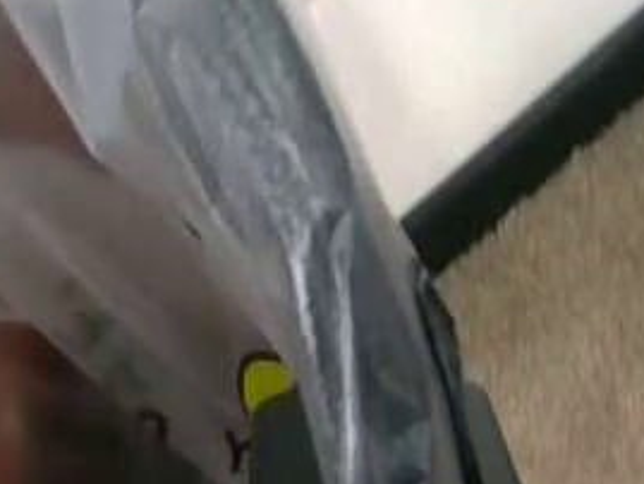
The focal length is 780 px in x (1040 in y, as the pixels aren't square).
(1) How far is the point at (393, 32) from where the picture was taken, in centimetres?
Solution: 44.5 cm
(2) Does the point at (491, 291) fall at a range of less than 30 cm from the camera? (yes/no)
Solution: No
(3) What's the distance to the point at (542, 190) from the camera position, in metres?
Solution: 0.536 m
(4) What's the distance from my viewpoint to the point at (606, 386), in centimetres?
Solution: 45.7 cm
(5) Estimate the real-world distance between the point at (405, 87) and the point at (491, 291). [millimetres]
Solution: 123 mm
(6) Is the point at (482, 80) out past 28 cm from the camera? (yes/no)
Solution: Yes
